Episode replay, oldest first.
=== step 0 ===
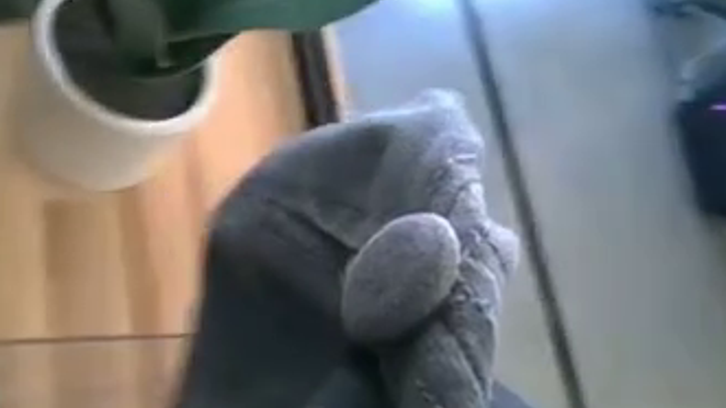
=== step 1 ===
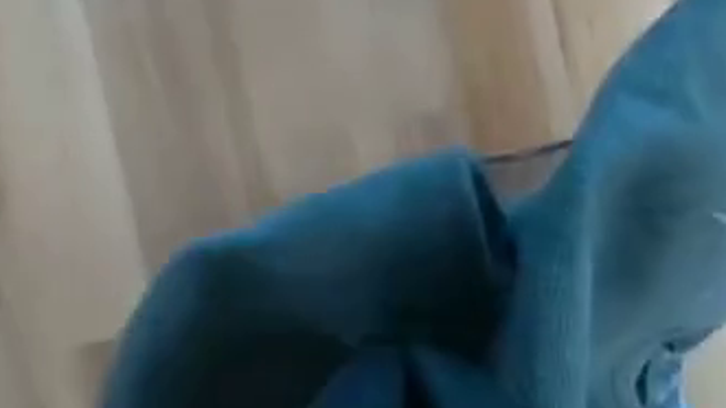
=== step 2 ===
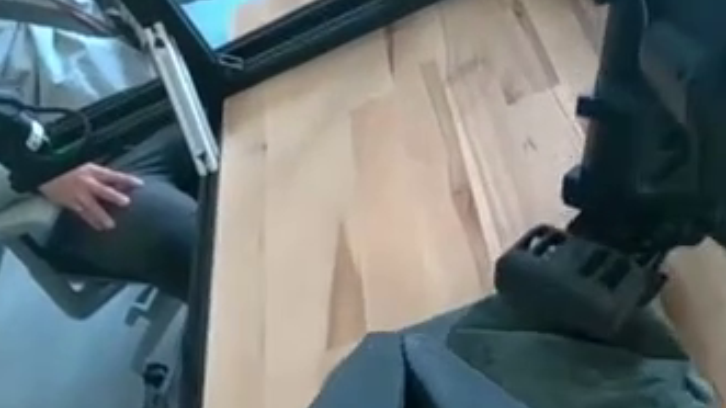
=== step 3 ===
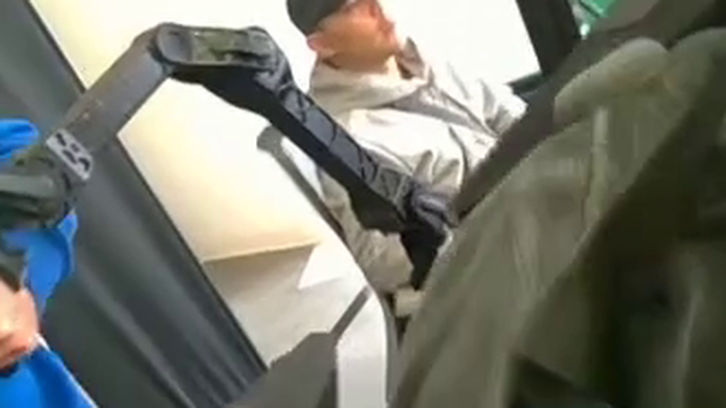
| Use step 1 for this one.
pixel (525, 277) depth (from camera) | 11.8 cm. |
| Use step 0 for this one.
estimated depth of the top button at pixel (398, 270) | 8.7 cm. |
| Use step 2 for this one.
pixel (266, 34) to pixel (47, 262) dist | 85.8 cm. |
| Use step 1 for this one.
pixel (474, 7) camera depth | 28.1 cm. |
